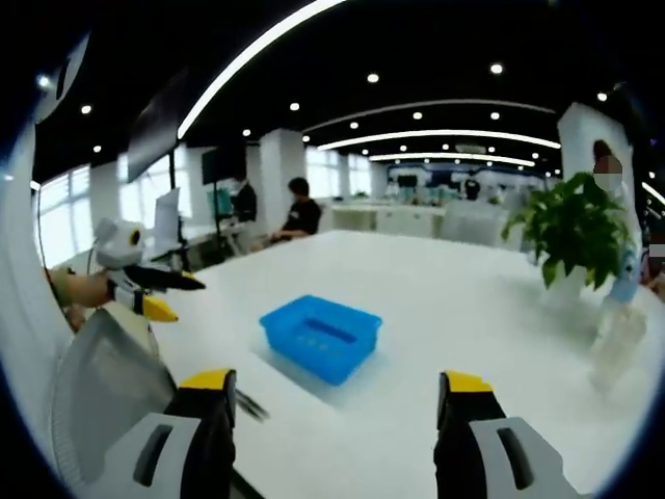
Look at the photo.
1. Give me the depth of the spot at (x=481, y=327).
0.35 m
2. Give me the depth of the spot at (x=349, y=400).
0.24 m
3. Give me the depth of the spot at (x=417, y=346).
0.34 m
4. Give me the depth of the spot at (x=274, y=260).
0.85 m
